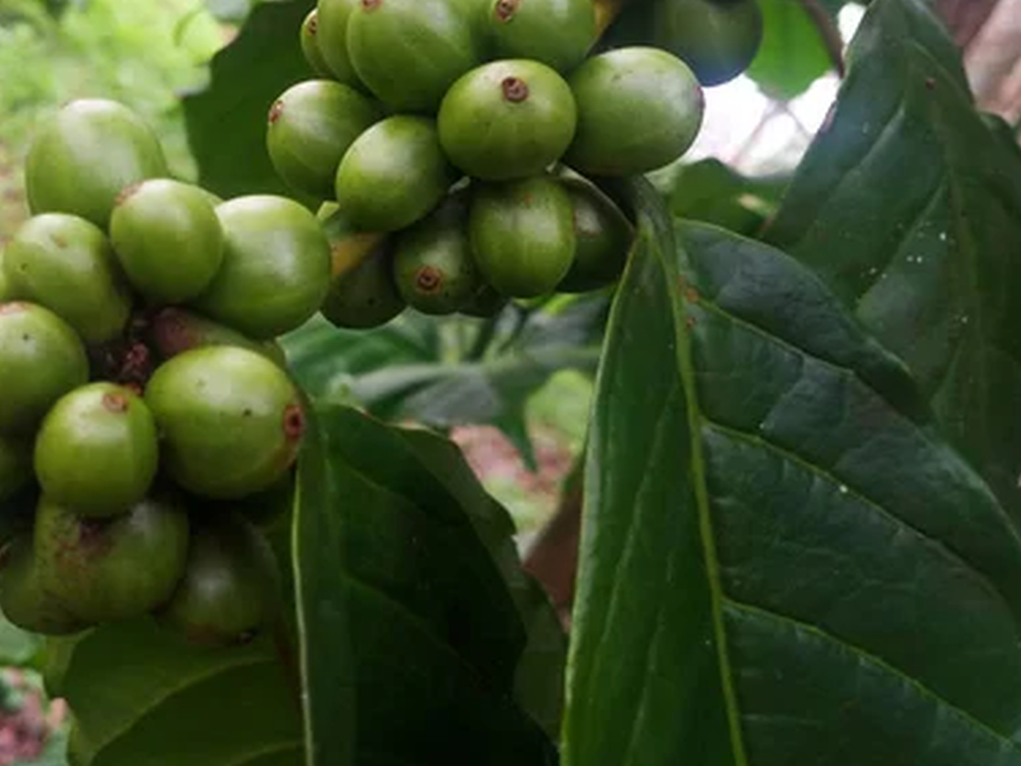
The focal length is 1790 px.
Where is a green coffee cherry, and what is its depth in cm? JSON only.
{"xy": [226, 422], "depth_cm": 15.0}
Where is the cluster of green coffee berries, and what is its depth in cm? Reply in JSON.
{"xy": [544, 42], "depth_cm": 16.7}
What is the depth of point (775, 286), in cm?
17.7
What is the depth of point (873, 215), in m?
0.196
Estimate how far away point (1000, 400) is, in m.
0.203
